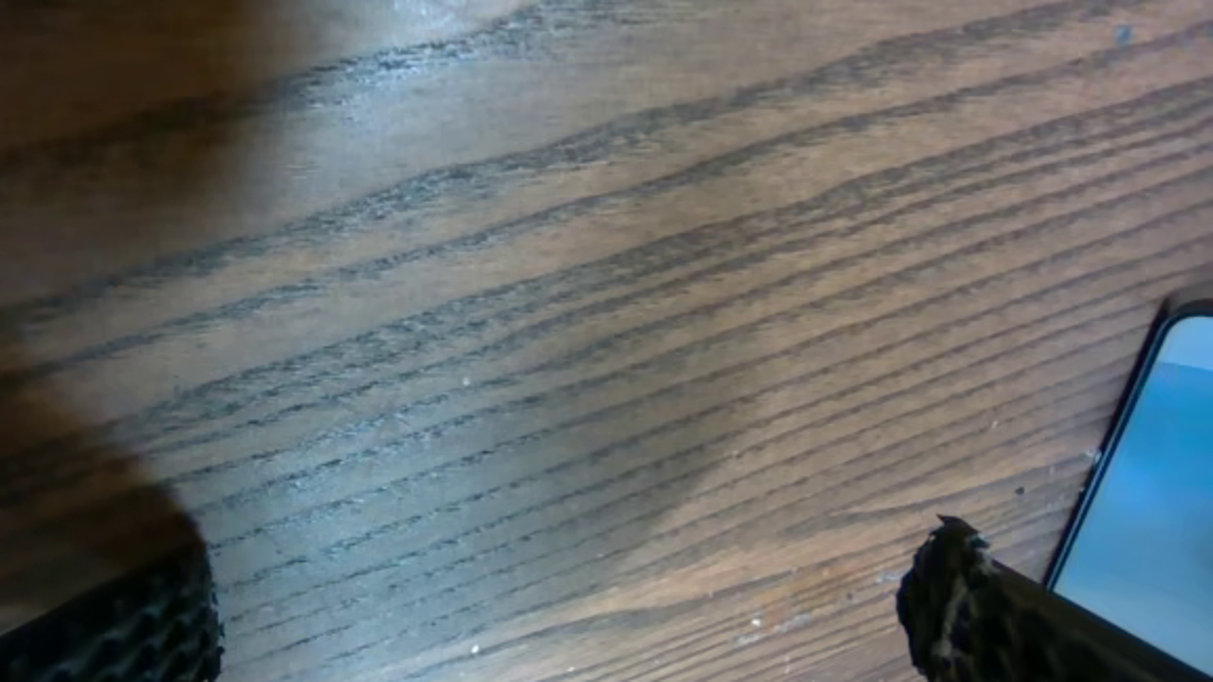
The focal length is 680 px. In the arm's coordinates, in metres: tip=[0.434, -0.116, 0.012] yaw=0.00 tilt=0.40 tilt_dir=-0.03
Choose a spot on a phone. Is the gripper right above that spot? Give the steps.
Phone: at (1155, 466)
Where the gripper would land: (490, 496)
Gap right in the image ≈ 0.192 m
Gap up in the image ≈ -0.041 m (measured in the arm's xy plane; from this camera angle, the point appears above the landing spot)
Image right, in the arm's axes = (cos(yaw), sin(yaw)) = (cos(0.00), sin(0.00)) = (1.000, 0.000)
Image up, in the arm's axes = (-sin(yaw), cos(yaw)) = (0.000, 1.000)
Move = gap right × image right + gap up × image up = 0.192 × (1.000, 0.000) + (-0.041) × (0.000, 1.000) = (0.192, -0.041) m
Target = tip + move = (0.434, -0.116) + (0.192, -0.041) = (0.626, -0.157) m
Distance to move = √(0.192² + (-0.041)²) = 0.196 m
Lined up (within 0.02 m)? 0.196 ≥ 0.02, so no
